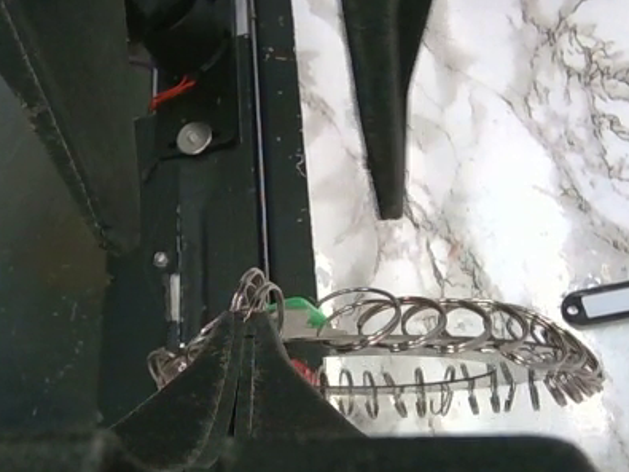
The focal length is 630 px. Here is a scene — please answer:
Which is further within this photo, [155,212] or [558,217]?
[155,212]

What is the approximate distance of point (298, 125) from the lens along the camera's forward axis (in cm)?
47.7

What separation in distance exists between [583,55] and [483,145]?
92mm

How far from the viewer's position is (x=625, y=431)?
1.102 ft

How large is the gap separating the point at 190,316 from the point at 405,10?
337 millimetres

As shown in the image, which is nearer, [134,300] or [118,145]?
[118,145]

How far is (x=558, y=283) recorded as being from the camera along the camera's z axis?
376 millimetres

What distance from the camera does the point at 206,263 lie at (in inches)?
17.64

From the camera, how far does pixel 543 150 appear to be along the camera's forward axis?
16.21 inches

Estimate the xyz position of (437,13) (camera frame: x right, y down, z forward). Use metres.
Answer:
(0.092, -0.168, 0.480)

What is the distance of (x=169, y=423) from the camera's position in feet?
0.267

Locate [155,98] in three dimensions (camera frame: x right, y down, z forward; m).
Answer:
(-0.134, -0.116, 0.518)

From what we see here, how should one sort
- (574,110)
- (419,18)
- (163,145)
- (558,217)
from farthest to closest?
1. (163,145)
2. (574,110)
3. (558,217)
4. (419,18)

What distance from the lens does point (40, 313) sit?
469mm

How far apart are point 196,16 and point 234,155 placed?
11.1cm

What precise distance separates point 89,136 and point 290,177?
33.6 centimetres

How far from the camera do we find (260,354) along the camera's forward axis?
0.367 feet

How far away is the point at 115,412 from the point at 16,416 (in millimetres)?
83

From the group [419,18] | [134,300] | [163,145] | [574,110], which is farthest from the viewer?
[163,145]

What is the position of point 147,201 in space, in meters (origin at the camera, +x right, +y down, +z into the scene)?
(-0.131, -0.027, 0.483)

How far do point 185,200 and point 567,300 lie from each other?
0.898 feet

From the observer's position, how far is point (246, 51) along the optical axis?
519 mm

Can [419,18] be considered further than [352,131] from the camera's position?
No
